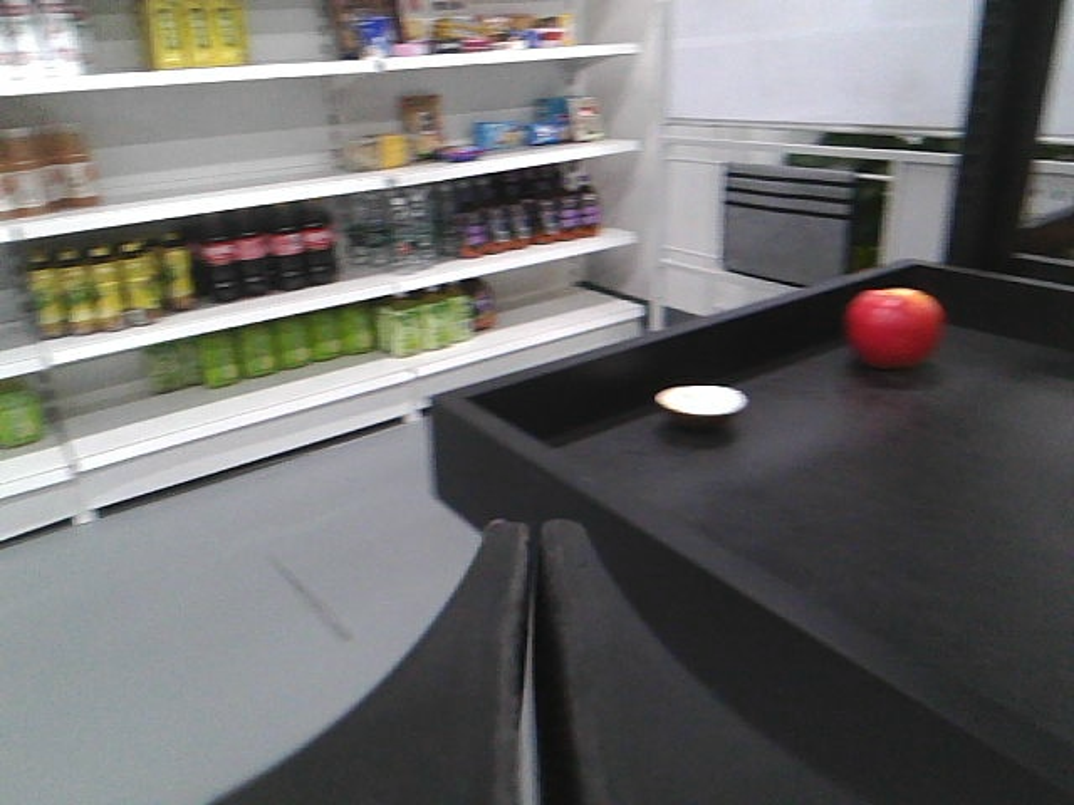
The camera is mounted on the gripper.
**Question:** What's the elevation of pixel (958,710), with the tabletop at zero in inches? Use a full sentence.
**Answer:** Measured up from the tabletop, pixel (958,710) is at 3.1 inches.

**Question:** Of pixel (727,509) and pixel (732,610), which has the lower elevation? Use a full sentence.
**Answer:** Of pixel (727,509) and pixel (732,610), pixel (727,509) is lower.

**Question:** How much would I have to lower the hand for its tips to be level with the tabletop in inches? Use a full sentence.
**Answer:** The tool tip's height over the tabletop is 11.3 inches.

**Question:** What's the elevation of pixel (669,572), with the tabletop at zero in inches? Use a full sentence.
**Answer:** Pixel (669,572) is 2.2 inches above the tabletop.

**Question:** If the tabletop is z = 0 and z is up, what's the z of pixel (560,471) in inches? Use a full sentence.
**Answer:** Measured up from the tabletop, pixel (560,471) is at 2.7 inches.

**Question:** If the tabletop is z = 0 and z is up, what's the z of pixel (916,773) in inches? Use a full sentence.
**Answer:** Relative to the tabletop, the height of pixel (916,773) is 1.6 inches.

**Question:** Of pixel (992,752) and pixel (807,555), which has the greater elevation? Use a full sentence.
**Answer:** Of pixel (992,752) and pixel (807,555), pixel (992,752) is higher.

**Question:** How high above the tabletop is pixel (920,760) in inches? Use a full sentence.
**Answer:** Relative to the tabletop, the height of pixel (920,760) is 1.9 inches.

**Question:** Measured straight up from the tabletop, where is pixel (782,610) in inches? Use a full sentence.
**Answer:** Pixel (782,610) is 3.0 inches above the tabletop.

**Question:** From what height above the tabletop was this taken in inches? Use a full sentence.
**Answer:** The camera is 14.3 inches above the tabletop.

